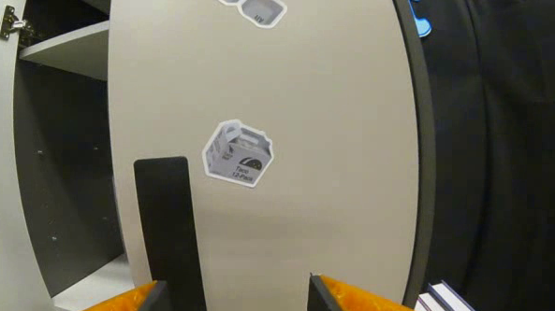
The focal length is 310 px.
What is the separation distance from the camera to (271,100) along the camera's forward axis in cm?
24.8

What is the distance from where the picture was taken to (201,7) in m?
0.235

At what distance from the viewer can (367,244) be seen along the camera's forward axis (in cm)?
26.6

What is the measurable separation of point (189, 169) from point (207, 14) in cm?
15.8

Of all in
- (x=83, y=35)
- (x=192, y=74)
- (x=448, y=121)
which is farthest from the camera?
(x=448, y=121)

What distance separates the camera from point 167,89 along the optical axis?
0.237m

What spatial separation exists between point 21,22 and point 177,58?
30.8 centimetres

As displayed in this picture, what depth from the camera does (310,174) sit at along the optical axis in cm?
25.6

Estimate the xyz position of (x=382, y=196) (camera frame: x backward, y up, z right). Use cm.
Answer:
(-26.3, -4.3, 9.7)

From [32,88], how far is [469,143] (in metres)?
1.263

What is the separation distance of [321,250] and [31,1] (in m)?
0.565

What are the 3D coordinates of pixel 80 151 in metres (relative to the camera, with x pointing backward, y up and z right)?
(-0.470, 0.006, -0.361)

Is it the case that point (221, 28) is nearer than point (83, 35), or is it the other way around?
point (221, 28)

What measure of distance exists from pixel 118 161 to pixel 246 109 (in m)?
0.123

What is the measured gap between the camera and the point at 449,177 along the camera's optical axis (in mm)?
969

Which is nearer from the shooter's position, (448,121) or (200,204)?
(200,204)

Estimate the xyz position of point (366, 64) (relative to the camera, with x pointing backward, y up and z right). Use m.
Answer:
(-0.254, 0.092, 0.083)

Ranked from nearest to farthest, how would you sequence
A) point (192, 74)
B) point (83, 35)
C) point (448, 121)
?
point (192, 74) → point (83, 35) → point (448, 121)

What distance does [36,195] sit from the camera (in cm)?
33.9

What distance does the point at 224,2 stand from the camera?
0.777ft

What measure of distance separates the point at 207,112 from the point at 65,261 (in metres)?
0.404

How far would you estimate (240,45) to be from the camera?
0.242m

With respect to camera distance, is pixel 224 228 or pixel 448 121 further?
pixel 448 121
